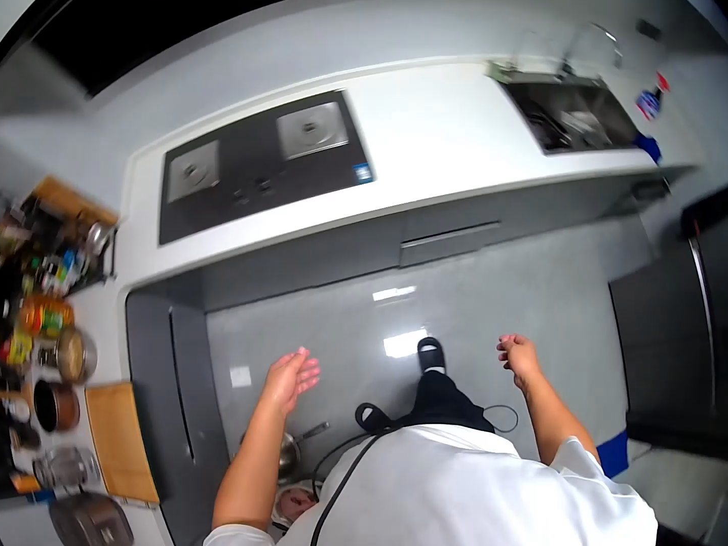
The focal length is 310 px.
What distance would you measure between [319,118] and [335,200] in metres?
0.32

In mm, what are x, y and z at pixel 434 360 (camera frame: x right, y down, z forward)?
(343, 414, 1417)

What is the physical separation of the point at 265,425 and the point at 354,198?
662mm

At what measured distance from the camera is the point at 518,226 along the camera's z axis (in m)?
1.43

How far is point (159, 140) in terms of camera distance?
987 millimetres

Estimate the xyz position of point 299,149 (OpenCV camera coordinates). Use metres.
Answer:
(-0.197, -0.396, 0.920)

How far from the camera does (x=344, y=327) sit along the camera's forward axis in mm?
1516

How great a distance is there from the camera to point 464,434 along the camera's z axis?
0.45 metres

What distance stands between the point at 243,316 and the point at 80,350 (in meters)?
0.95

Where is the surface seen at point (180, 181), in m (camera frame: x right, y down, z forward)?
(-0.632, -0.329, 0.919)

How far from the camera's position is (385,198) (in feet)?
2.97

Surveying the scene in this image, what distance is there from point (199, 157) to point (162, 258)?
0.39 metres

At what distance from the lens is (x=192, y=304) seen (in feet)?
4.84

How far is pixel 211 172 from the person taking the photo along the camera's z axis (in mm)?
947

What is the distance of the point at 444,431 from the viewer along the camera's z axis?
0.45 meters

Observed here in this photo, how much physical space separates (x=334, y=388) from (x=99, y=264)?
1.23 meters

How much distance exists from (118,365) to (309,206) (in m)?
0.86

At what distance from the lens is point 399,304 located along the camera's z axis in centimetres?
153.4
